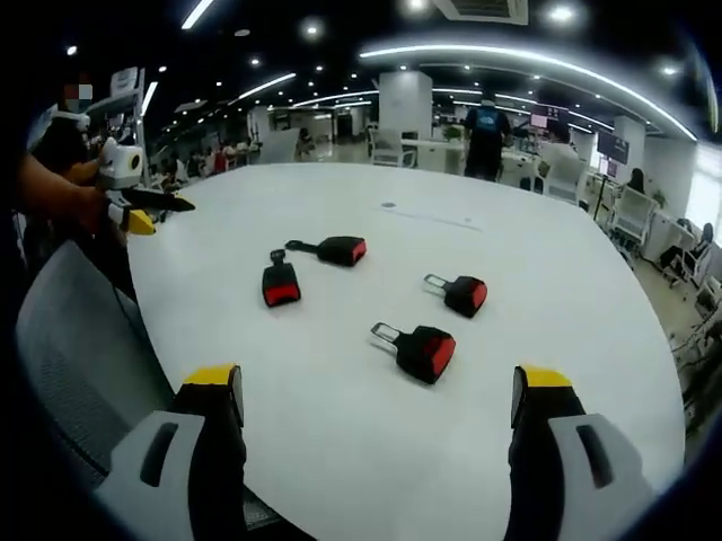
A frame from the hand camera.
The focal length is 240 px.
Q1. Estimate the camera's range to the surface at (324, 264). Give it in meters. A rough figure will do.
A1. The camera is 0.40 meters from the surface at (324, 264).

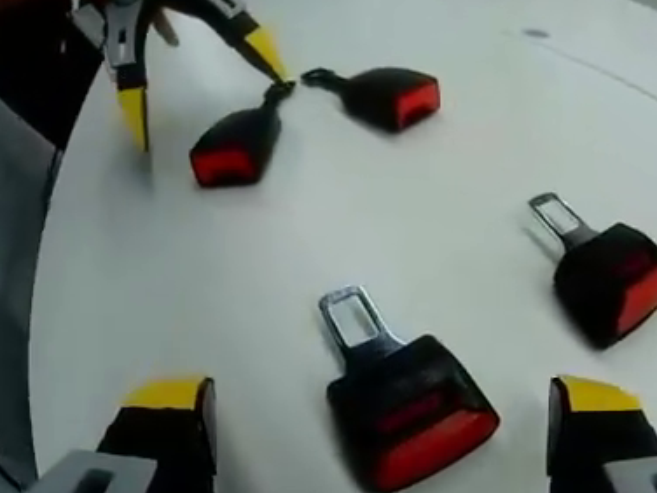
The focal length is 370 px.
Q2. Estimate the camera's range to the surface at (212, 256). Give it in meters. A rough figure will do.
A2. The camera is 0.22 meters from the surface at (212, 256).

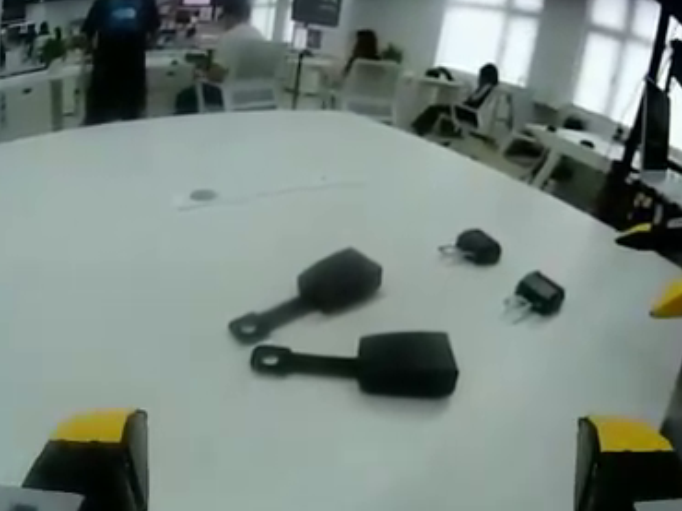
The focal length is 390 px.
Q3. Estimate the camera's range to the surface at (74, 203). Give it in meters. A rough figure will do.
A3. The camera is 0.47 meters from the surface at (74, 203).

